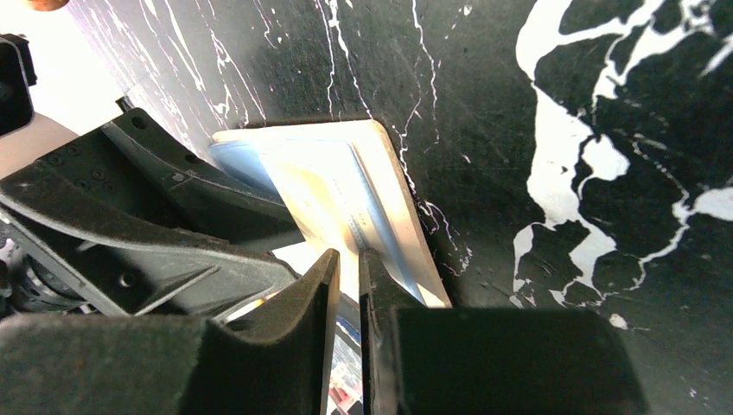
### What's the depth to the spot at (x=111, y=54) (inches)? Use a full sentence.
From where the picture was taken, the spot at (x=111, y=54) is about 14.9 inches away.

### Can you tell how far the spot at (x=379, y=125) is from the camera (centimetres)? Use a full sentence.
Along the camera's viewing axis, the spot at (x=379, y=125) is 10.8 centimetres out.

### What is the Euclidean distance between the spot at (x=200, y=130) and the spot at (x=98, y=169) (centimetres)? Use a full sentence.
The segment joining the spot at (x=200, y=130) and the spot at (x=98, y=169) has a length of 11.0 centimetres.

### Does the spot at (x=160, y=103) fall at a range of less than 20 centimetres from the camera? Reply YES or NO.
NO

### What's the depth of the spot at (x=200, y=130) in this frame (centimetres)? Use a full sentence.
The distance from the camera to the spot at (x=200, y=130) is 28.6 centimetres.

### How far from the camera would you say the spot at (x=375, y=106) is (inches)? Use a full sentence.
The spot at (x=375, y=106) appears at a camera distance of 4.1 inches.

